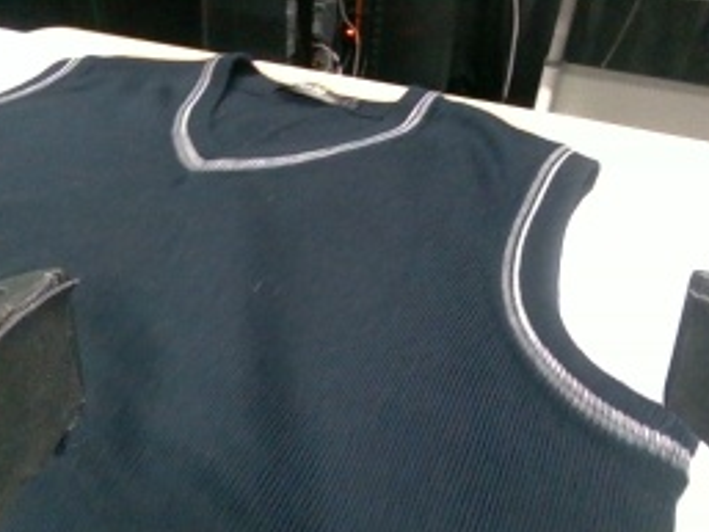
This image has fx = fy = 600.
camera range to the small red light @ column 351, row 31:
1.996 meters.
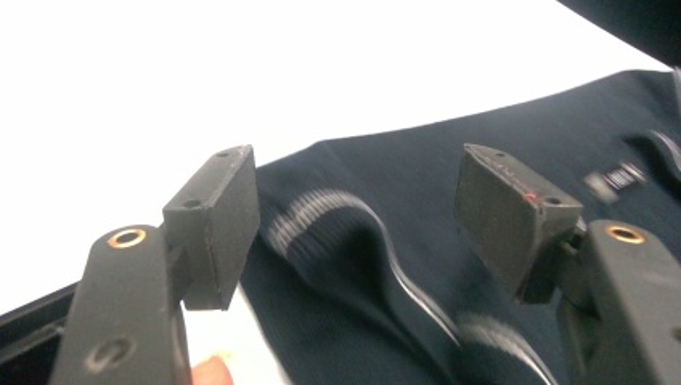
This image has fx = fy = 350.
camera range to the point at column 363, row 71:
0.288 meters.
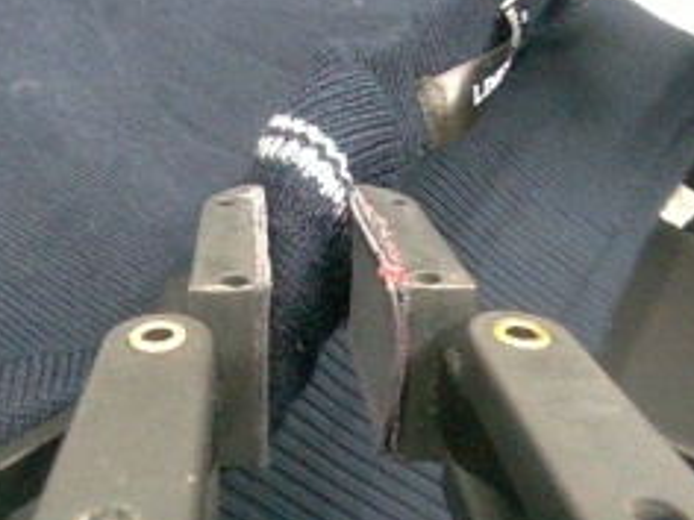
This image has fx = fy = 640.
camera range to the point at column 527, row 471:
0.062 meters.
